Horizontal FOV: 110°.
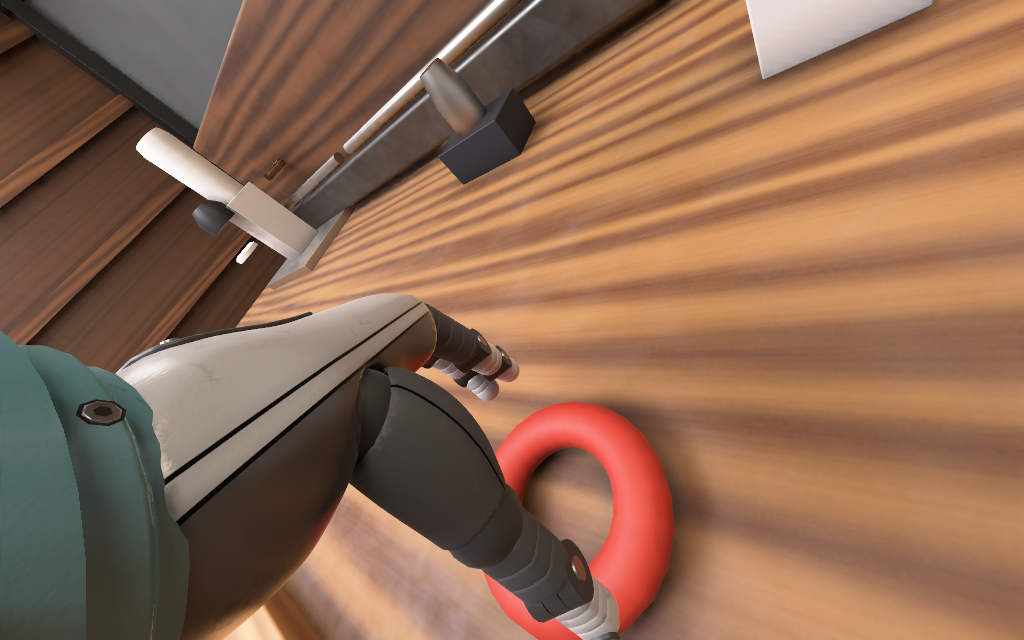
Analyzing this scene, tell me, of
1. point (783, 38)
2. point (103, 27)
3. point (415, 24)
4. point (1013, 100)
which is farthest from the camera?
point (103, 27)

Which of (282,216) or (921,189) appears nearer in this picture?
(921,189)

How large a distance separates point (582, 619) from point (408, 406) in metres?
0.09

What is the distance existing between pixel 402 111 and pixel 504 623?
0.87m

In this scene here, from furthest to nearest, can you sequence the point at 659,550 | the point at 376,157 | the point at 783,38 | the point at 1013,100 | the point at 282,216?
1. the point at 282,216
2. the point at 376,157
3. the point at 783,38
4. the point at 1013,100
5. the point at 659,550

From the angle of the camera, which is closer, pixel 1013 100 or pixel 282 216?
pixel 1013 100

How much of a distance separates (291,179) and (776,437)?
149.7 centimetres

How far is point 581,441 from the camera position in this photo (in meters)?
0.19

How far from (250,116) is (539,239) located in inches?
45.34

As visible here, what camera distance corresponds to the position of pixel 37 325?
1.56 metres

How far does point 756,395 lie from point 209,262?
2.60m

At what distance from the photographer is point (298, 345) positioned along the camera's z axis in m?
0.07

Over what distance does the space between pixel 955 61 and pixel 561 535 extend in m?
0.34

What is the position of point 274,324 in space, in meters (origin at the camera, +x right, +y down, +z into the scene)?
(-0.055, 0.001, 0.084)

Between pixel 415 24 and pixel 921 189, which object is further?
pixel 415 24

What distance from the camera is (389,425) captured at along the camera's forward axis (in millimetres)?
78

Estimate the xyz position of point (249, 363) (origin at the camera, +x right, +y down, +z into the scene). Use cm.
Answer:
(-4.4, 0.7, 6.1)

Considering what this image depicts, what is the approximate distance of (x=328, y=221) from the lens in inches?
46.44

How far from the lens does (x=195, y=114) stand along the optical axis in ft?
6.18

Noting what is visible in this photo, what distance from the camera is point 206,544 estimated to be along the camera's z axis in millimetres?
46

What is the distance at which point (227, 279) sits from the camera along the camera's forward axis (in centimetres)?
207.0

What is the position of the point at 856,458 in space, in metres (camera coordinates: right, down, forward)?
(0.133, 0.053, 0.140)

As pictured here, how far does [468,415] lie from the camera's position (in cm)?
9.4
